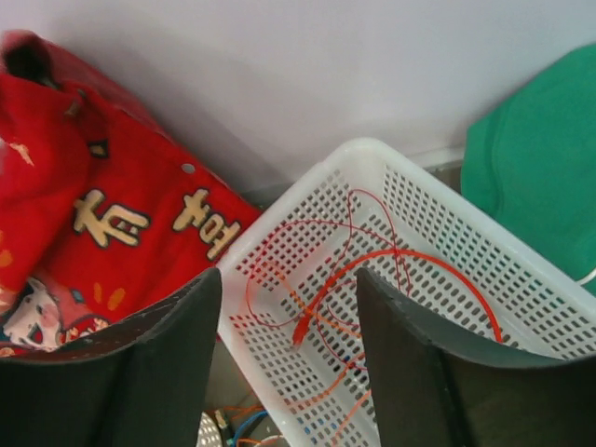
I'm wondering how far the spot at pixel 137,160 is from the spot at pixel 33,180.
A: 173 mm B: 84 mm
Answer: B
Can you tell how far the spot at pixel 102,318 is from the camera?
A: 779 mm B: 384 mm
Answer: B
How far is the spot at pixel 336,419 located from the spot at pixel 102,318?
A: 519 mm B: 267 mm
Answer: B
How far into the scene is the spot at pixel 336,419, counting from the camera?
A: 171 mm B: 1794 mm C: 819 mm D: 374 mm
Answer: D
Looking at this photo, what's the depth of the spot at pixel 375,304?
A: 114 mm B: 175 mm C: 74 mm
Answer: A
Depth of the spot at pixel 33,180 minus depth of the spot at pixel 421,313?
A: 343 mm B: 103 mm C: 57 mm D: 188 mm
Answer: D
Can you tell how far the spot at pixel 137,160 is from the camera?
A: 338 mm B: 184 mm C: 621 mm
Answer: A
